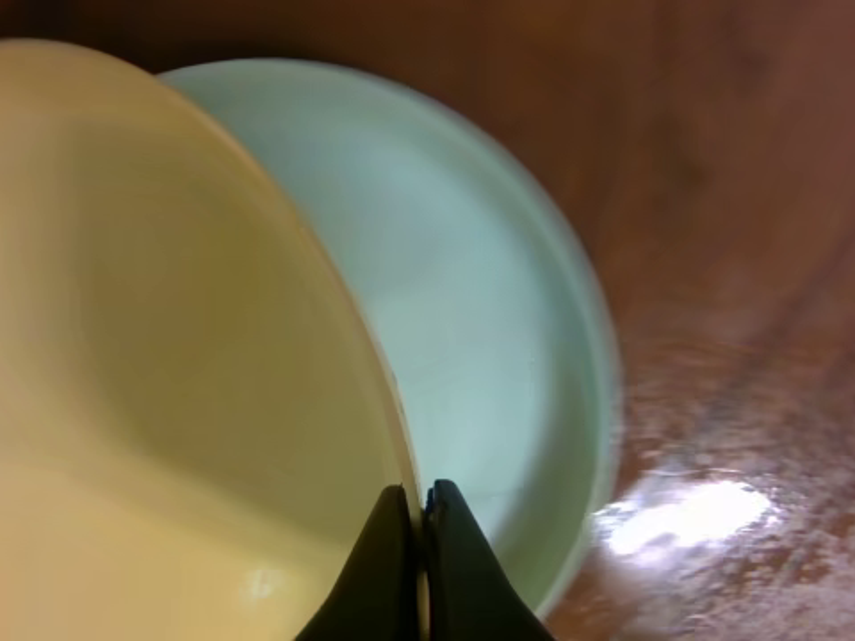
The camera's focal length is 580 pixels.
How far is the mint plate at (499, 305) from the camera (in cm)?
16.9
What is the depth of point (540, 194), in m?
0.167
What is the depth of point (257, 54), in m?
0.165
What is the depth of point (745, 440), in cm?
17.5
